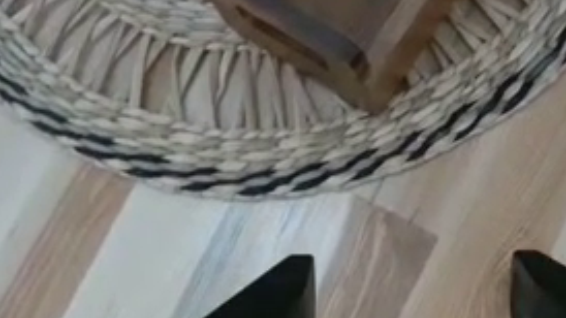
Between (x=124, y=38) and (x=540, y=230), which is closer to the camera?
(x=540, y=230)

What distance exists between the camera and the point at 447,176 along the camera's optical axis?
0.280 meters

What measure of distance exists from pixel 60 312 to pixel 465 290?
0.177 metres

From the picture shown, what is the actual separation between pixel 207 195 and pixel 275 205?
3.0 cm

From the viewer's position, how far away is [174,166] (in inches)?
11.91

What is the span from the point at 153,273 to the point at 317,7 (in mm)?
136

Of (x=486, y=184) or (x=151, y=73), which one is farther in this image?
(x=151, y=73)

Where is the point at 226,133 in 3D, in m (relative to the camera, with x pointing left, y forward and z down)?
(0.024, 0.300, -0.011)

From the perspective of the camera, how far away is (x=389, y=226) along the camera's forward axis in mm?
282

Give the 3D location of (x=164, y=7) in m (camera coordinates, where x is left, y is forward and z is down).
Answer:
(0.054, 0.318, -0.070)

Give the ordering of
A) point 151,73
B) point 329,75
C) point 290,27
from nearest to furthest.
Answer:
point 290,27
point 329,75
point 151,73

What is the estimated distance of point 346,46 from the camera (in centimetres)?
22.8

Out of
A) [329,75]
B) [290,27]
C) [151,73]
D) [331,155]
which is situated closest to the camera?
[290,27]

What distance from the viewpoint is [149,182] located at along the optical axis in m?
0.305

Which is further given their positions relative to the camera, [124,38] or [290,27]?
[124,38]

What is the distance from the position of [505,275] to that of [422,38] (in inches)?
4.11

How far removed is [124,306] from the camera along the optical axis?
300 mm

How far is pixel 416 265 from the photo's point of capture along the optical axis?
0.907ft

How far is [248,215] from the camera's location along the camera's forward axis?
295mm

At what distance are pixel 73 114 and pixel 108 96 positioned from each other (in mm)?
18

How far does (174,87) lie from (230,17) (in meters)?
0.050

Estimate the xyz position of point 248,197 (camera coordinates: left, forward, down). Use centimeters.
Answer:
(1.4, 29.5, 1.7)

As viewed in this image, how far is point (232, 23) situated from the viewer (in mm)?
288
